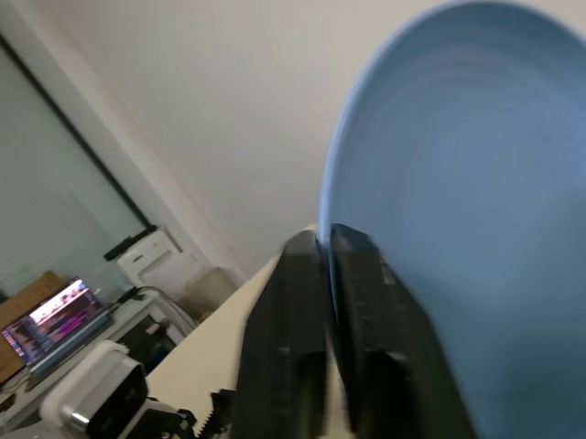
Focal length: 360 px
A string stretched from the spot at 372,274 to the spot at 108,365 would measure 17.9 cm.
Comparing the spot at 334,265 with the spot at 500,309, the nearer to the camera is the spot at 334,265.
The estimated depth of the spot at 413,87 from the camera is 12.4 cm.
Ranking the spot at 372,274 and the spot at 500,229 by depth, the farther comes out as the spot at 500,229.
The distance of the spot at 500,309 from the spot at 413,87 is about 8.8 cm.
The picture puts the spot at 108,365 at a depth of 19.3 cm.
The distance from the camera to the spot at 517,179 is 14.7 cm.
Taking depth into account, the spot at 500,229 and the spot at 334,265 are 9.4 cm apart.
